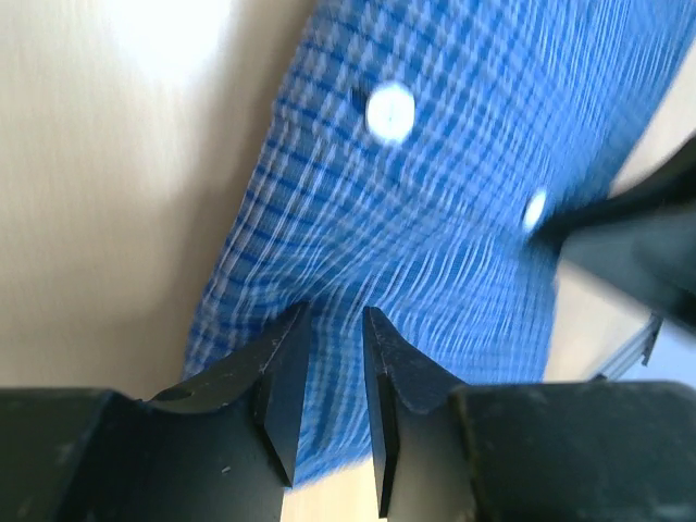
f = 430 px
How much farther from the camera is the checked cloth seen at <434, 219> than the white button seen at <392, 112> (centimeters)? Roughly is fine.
3 centimetres.
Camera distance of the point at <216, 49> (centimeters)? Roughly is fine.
11 centimetres.
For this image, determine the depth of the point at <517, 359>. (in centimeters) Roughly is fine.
25 centimetres.
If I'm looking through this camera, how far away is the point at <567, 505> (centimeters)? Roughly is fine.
3 centimetres.
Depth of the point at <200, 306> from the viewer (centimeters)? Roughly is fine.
13 centimetres.
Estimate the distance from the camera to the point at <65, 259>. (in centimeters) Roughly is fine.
10 centimetres.
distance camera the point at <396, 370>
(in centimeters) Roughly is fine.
9 centimetres.
